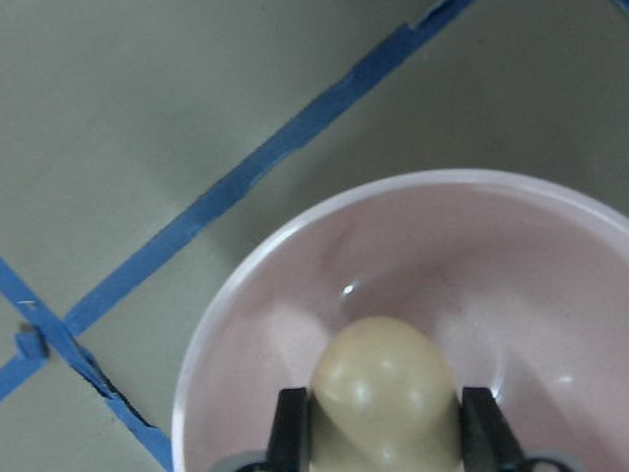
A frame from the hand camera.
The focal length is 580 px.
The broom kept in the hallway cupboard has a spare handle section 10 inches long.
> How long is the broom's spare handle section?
10 inches
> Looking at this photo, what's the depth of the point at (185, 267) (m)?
0.22
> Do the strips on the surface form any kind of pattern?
Yes, two of the strips cross each other at the left, forming an X shape.
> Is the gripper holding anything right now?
Yes, it has a pale yellowish, rounded object between its dark fingers.
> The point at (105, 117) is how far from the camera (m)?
0.21
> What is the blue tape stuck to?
The blue tape is stuck to the grey-green surface.
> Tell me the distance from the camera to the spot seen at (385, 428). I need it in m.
0.15
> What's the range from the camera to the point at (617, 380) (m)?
0.18
